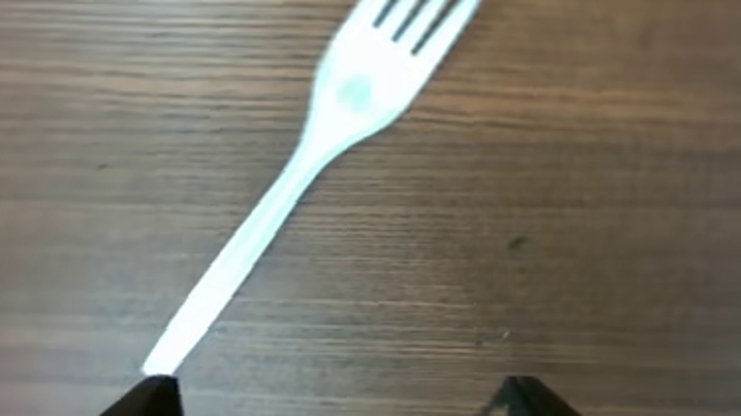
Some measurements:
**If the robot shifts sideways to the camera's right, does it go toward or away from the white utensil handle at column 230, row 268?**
away from

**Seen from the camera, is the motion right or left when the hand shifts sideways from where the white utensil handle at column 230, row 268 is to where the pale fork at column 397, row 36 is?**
right

